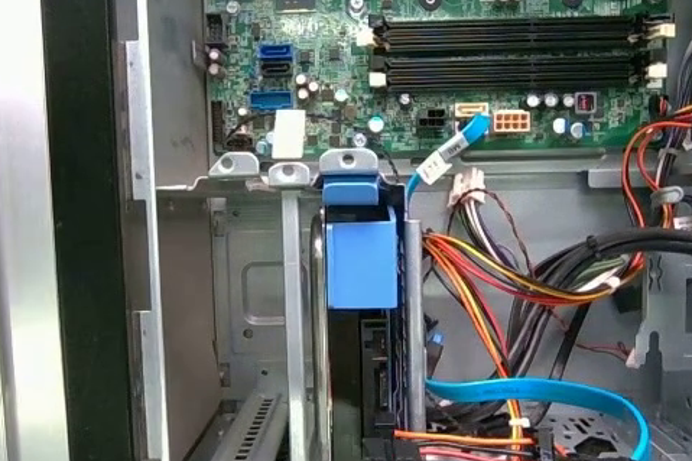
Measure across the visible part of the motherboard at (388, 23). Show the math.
True size ≈ 23.3 cm
Edge pixels: (207, 23), (662, 23)
Size in pixels = 662 - 207 = 455 px
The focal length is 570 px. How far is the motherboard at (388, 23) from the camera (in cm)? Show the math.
Depth = focal length * true size / size in pixels = 570 * 23.3 / 455 = 29.2 cm
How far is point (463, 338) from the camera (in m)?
0.331
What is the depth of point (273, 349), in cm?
33.2
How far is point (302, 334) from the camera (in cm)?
17.9
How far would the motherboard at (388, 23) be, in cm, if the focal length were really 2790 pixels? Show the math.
Depth = focal length * true size / size in pixels = 2790 * 23.3 / 455 = 142.9 cm
